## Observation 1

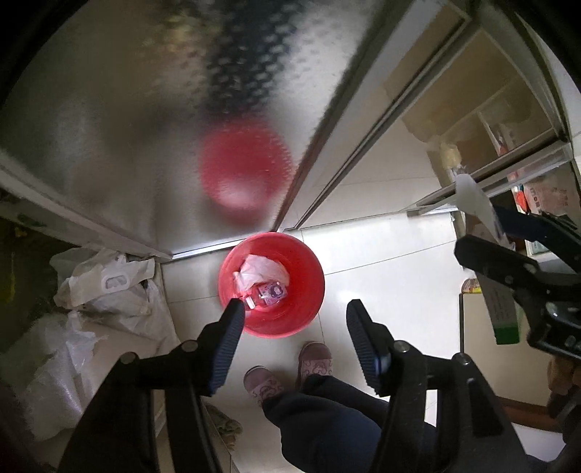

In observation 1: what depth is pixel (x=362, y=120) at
17.5 centimetres

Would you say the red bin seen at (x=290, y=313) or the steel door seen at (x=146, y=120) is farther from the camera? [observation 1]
the red bin

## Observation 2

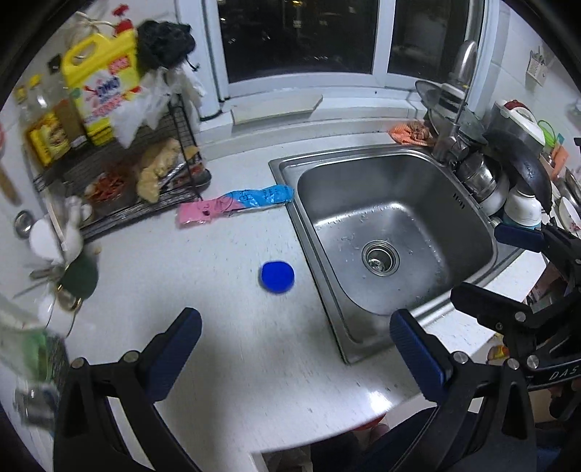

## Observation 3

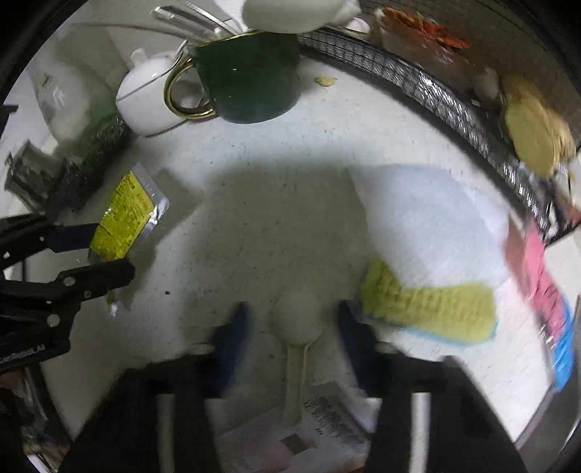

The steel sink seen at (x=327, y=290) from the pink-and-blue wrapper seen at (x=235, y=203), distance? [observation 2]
19.9 centimetres

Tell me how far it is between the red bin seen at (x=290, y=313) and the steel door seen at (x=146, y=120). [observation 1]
49.7 centimetres

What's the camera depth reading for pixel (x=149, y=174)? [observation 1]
17.7 centimetres

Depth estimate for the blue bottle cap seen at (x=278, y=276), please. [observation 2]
28.6 centimetres

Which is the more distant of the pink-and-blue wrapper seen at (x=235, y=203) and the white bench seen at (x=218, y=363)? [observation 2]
the pink-and-blue wrapper

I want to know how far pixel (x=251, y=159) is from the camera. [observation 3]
18.3 centimetres

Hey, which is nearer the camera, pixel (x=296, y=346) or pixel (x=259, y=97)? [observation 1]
pixel (x=259, y=97)

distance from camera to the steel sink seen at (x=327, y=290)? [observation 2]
28.7 centimetres

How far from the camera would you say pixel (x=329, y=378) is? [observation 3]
12.5 centimetres

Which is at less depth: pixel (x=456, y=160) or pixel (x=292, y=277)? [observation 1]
pixel (x=456, y=160)

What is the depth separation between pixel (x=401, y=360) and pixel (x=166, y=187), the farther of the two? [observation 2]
11.0 centimetres

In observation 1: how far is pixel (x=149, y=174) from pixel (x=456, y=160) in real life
46.3 centimetres

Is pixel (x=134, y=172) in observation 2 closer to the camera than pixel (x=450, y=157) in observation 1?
no

